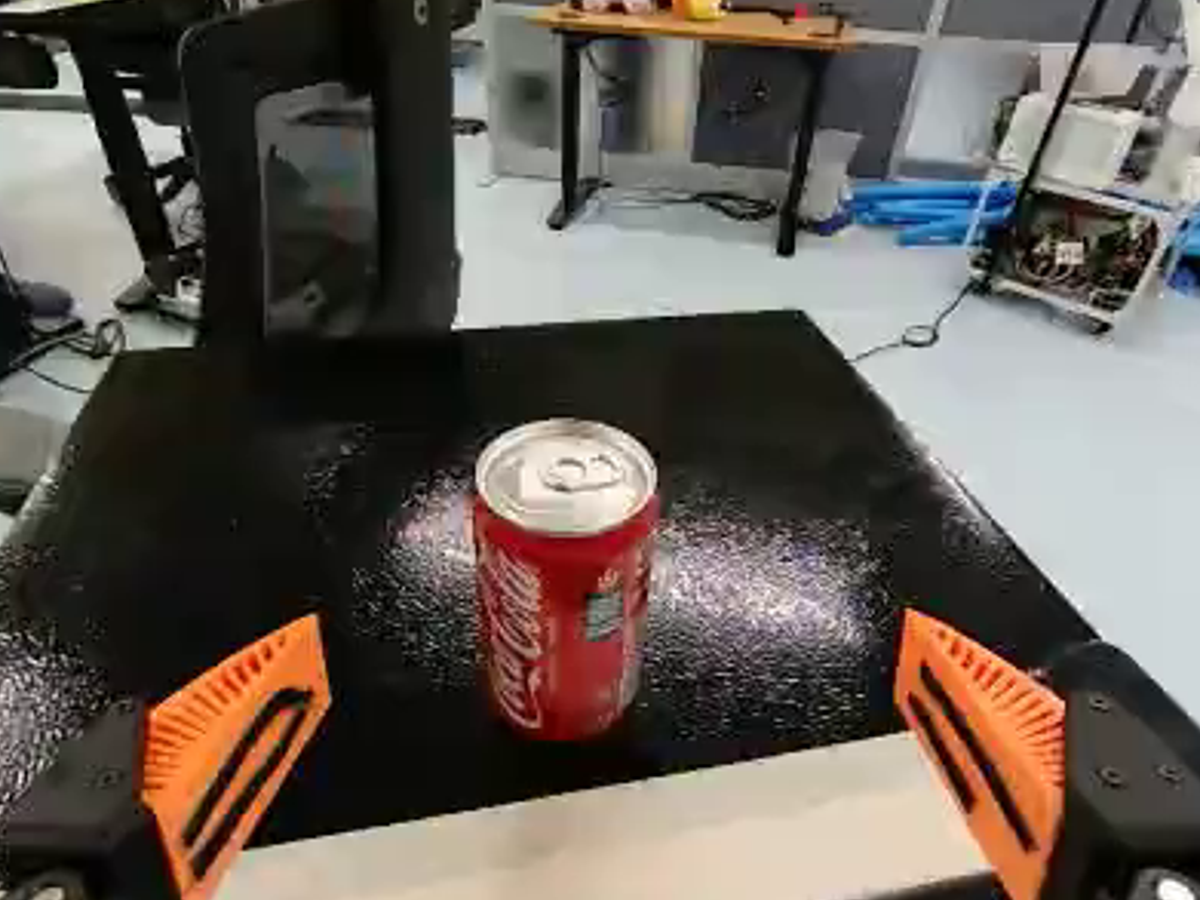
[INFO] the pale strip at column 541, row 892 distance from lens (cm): 22.5
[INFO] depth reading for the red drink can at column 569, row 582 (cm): 21.3
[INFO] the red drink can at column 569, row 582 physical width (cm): 5.3
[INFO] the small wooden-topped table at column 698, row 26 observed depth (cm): 238.9
